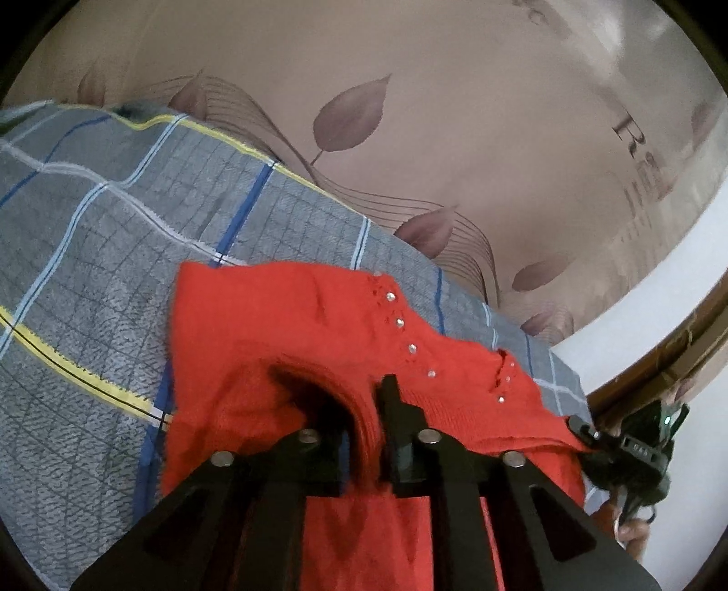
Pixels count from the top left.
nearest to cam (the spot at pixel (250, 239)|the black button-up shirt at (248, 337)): not in the image
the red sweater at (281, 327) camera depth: 14cm
